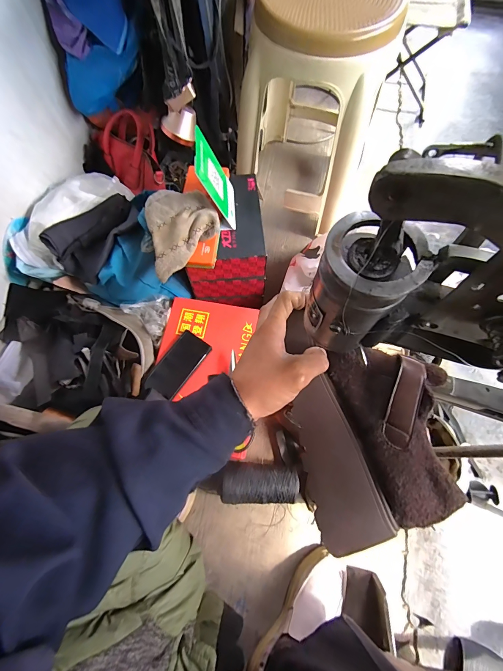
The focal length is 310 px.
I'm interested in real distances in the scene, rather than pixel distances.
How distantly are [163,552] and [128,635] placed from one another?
0.211 feet

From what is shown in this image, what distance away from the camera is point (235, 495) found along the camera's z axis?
2.015 feet

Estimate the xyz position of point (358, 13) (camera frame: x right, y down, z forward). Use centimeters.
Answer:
(19.2, -57.6, 55.5)

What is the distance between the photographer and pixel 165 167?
2.960 feet

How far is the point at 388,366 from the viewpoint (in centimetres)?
32.2

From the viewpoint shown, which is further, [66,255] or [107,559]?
[66,255]

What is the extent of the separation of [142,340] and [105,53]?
1.932ft

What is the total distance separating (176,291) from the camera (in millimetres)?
721

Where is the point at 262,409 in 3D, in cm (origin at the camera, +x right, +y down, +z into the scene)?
(1.0, 6.7, 27.8)

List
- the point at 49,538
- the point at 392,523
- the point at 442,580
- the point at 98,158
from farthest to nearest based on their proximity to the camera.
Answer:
the point at 98,158, the point at 442,580, the point at 392,523, the point at 49,538

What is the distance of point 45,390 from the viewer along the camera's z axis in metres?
0.629

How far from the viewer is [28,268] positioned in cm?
63.6

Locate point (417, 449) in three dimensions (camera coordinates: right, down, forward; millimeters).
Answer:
(154, 106, 287)

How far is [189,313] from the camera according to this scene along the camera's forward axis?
69.9 centimetres

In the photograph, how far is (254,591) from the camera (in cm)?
61.3

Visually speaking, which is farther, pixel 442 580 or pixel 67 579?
pixel 442 580

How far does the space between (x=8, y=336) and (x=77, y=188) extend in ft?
1.159

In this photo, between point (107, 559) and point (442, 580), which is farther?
point (442, 580)

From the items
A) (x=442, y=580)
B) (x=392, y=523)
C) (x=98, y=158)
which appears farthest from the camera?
(x=98, y=158)

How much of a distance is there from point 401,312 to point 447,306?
27 millimetres

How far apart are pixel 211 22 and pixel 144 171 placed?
13.50 inches

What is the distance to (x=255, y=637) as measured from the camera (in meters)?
0.590

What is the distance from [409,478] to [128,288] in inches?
22.75
